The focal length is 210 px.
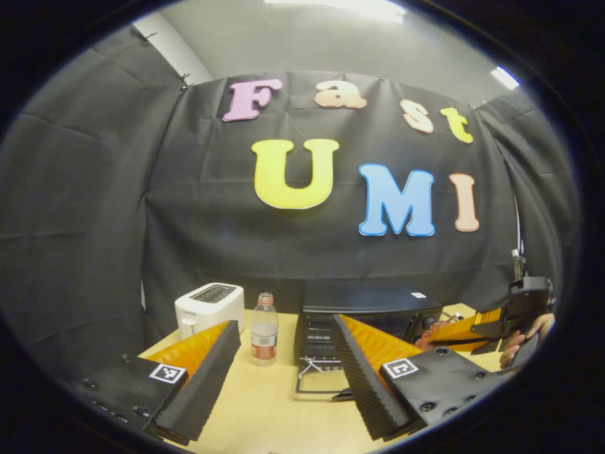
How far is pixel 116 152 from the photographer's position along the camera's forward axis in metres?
0.49

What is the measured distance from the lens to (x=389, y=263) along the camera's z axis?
0.76 meters

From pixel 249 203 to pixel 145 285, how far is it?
0.69 meters

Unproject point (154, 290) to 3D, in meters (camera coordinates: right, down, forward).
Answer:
(-0.681, 0.339, 0.711)

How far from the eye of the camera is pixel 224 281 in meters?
0.74

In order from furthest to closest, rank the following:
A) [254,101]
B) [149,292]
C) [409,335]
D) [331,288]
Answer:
1. [254,101]
2. [149,292]
3. [331,288]
4. [409,335]

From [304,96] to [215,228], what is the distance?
84.3 centimetres

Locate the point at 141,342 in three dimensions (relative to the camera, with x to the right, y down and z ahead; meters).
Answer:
(-0.684, 0.583, 0.522)

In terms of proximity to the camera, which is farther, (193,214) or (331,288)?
(193,214)

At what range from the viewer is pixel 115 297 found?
18.47 inches

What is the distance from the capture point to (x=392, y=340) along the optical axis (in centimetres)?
9.6

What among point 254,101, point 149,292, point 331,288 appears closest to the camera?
point 331,288

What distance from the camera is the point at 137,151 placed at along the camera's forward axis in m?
0.61

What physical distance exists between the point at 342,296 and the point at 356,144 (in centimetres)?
67.7

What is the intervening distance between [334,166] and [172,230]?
2.447ft

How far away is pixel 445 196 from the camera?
784 millimetres

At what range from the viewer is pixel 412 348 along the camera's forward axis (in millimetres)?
82

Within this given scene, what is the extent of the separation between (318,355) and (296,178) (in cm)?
69.1

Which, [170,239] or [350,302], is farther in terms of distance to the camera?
[170,239]

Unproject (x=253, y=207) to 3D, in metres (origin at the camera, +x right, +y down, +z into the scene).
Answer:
(-0.185, -0.084, 0.750)

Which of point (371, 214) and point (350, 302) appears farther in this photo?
point (371, 214)

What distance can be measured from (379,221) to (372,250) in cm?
13.6

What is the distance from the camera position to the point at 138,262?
63.2 cm
